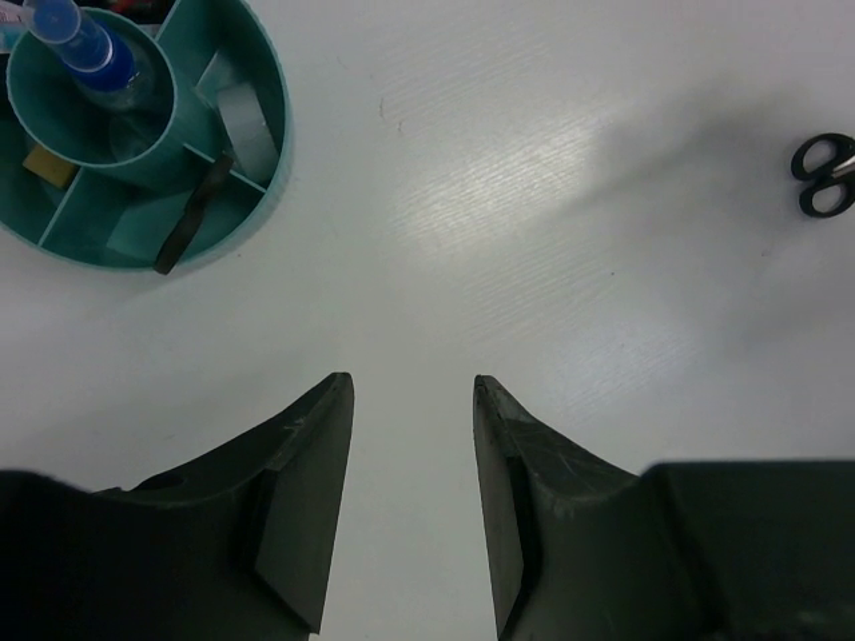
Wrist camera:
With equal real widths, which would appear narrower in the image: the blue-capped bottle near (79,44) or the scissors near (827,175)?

The scissors

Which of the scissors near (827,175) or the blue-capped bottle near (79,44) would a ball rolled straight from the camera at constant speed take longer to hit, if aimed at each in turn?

The scissors

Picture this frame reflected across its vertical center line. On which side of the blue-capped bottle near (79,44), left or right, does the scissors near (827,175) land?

Left

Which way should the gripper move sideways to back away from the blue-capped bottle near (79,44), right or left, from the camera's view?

Right

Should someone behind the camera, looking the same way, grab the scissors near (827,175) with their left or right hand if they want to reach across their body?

Left

